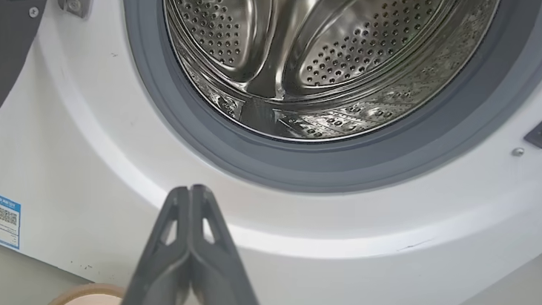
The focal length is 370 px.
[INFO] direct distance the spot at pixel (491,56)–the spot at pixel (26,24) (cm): 37.7
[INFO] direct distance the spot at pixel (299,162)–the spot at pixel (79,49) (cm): 25.2
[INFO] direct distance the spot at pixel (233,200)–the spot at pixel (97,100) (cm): 18.6
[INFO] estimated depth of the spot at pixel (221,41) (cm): 71.2
